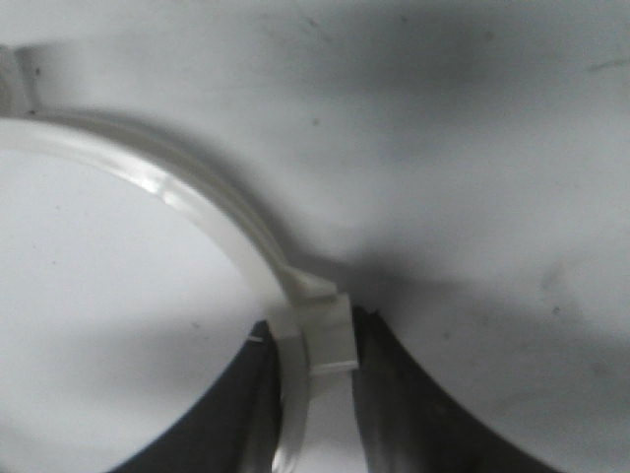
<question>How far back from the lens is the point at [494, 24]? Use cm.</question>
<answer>10.9cm</answer>
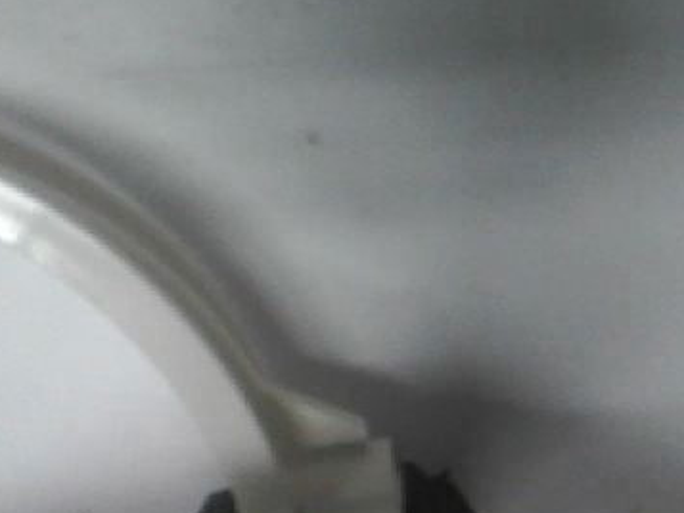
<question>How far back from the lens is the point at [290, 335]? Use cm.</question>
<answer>12.7cm</answer>
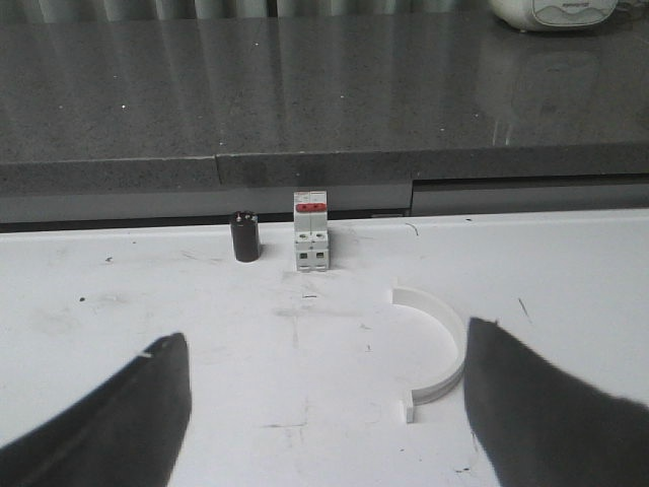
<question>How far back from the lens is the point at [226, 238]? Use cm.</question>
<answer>59.1cm</answer>
